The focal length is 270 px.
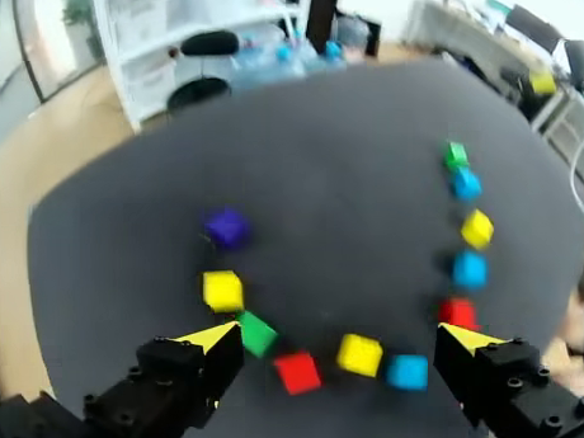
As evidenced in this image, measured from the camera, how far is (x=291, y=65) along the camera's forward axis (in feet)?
3.79

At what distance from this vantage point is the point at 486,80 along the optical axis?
72.49 inches

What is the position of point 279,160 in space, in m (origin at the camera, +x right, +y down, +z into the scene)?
(-0.018, -0.082, 0.373)

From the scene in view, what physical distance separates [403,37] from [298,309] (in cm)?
312.4

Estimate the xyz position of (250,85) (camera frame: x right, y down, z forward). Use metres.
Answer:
(-0.230, -0.669, 1.227)

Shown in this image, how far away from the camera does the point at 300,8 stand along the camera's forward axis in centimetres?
124.4

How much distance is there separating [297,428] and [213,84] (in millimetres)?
1307

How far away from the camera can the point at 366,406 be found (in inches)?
8.54

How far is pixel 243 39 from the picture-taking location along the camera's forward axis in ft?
3.93

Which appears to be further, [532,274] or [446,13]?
[446,13]

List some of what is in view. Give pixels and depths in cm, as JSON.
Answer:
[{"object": "green cube", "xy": [257, 333], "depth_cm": 23.1}]

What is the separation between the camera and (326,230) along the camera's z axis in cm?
31.9

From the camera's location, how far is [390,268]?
29.5 cm

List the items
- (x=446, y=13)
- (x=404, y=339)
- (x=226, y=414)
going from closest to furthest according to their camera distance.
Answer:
(x=226, y=414) → (x=404, y=339) → (x=446, y=13)

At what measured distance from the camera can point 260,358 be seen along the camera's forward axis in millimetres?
245

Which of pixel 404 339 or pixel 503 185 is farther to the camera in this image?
pixel 503 185

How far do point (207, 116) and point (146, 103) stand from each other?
1.24 m

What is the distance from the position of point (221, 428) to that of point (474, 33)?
359.4 cm
